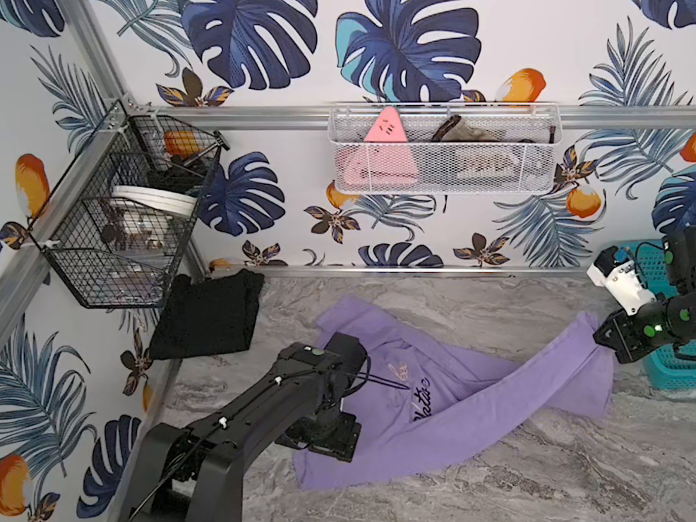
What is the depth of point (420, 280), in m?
1.233
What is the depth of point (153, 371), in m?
1.072
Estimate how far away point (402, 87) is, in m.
0.933
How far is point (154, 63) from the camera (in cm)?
89.0
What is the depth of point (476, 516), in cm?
88.3
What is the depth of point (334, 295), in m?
1.189
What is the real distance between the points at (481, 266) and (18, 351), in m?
0.912
